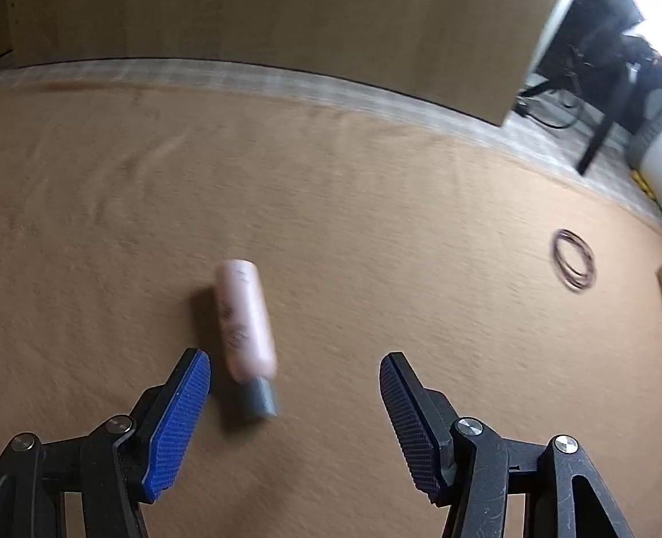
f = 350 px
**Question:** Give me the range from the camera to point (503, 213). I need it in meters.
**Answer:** Approximately 0.240 meters.

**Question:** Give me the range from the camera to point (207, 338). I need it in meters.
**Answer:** Approximately 0.155 meters.

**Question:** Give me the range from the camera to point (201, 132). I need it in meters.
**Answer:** Approximately 0.216 meters.

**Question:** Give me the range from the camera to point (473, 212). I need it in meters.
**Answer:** Approximately 0.232 meters.

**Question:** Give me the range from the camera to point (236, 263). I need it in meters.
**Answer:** Approximately 0.155 meters.

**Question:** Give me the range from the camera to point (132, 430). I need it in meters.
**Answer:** Approximately 0.067 meters.

